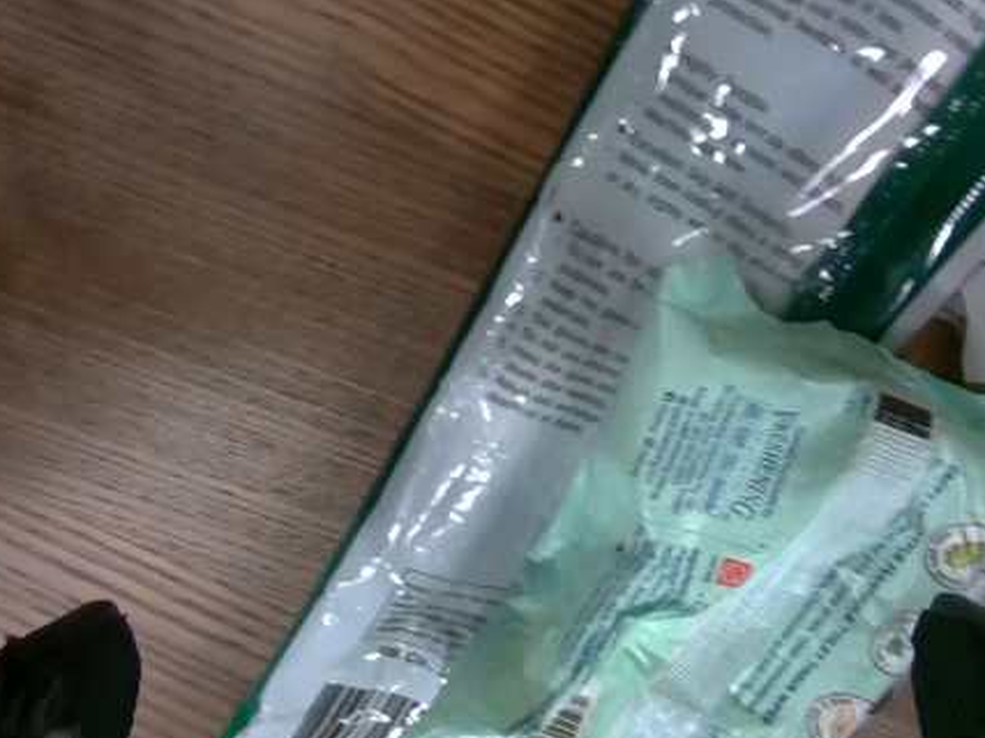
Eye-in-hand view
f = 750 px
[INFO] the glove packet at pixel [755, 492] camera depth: 4.8 inches.
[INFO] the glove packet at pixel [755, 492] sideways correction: Right by 1.5 inches.
